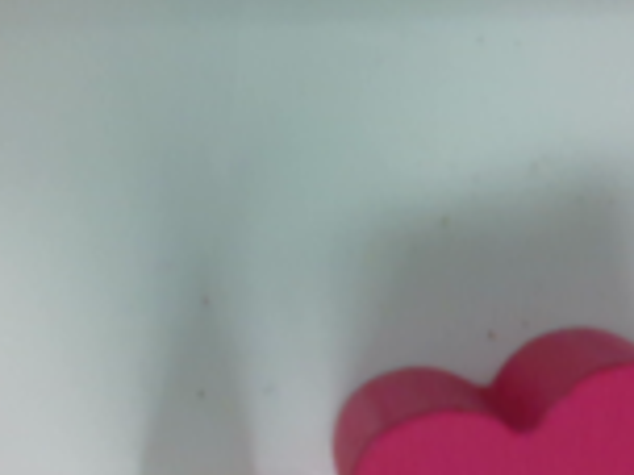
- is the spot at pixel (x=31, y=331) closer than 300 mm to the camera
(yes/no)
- Yes
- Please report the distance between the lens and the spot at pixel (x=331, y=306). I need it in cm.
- Looks like 15.5 cm.
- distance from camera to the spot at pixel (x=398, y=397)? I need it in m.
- About 0.142 m.
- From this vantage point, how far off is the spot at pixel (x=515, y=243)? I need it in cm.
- 15.5 cm from the camera.
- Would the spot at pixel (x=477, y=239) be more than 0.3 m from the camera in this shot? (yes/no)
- No
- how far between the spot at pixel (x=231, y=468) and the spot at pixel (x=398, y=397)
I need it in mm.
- ~25 mm
